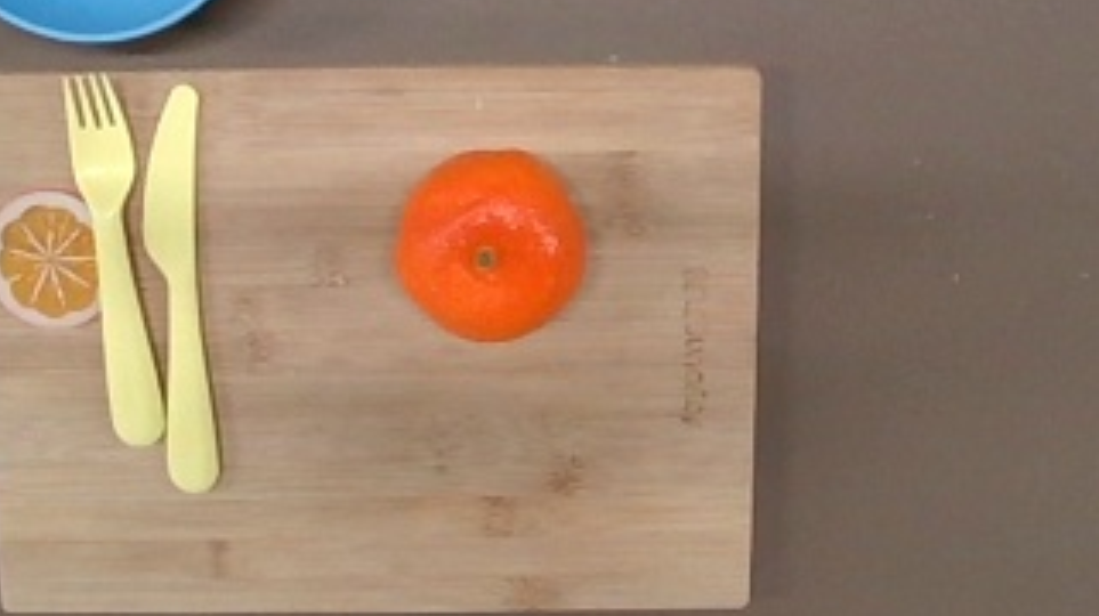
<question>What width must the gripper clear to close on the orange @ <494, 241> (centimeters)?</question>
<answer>roughly 7.0cm</answer>
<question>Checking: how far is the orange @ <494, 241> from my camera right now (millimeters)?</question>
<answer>The camera is 489mm from the orange @ <494, 241>.</answer>
